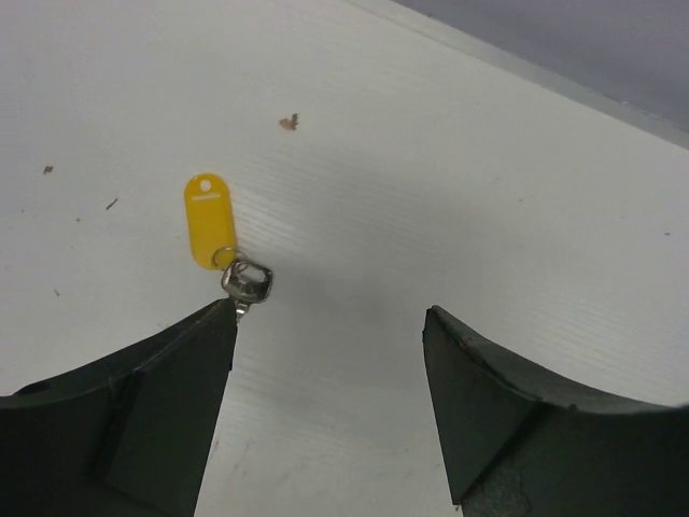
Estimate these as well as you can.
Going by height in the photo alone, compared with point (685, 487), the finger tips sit higher.
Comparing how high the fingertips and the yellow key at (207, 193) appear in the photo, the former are lower.
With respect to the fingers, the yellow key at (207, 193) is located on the left.
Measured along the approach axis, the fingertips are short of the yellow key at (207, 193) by 8.3 cm.
